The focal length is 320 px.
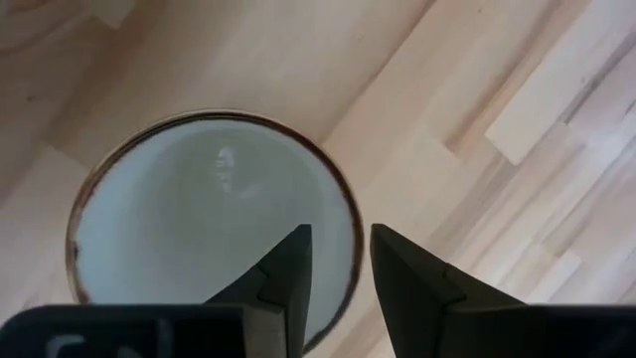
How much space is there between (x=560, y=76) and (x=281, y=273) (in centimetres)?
27.9

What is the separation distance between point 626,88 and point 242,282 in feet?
1.112

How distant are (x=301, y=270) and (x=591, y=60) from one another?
297 millimetres

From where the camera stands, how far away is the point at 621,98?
0.840ft

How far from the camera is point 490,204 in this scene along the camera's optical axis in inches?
10.10

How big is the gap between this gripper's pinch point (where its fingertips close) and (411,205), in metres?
0.149

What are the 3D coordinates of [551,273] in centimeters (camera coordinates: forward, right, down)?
(28.4, 21.1, 8.3)

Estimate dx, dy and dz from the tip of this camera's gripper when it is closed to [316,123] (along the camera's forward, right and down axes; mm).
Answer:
(109, -10, -57)

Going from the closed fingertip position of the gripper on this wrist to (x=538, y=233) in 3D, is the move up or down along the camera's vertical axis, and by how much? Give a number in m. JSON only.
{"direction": "down", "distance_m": 0.026}

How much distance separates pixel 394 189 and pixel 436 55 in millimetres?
99

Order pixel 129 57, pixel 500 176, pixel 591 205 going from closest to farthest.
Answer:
pixel 129 57 → pixel 500 176 → pixel 591 205

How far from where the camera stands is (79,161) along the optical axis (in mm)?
197

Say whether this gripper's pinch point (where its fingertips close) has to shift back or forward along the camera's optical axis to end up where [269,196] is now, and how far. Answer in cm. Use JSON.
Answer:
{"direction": "forward", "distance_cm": 9.8}

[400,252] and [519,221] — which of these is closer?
[400,252]

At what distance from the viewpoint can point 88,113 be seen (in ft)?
0.631

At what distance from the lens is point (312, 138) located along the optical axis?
219 millimetres

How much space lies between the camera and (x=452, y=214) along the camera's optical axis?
0.829 ft

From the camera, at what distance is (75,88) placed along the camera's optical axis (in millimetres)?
188

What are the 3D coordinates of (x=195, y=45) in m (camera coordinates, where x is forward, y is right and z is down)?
(0.194, -0.073, -0.082)

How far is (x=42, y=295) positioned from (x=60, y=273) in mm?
19

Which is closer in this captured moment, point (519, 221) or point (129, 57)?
point (129, 57)

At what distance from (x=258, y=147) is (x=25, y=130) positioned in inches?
5.42

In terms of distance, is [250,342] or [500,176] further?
[500,176]

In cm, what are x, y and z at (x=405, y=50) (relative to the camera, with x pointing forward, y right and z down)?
(21.8, 6.2, -8.9)

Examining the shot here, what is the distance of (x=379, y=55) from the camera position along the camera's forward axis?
21.5 cm

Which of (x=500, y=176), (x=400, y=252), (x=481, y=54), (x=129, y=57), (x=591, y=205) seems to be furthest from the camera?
(x=591, y=205)

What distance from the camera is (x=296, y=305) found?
68 millimetres
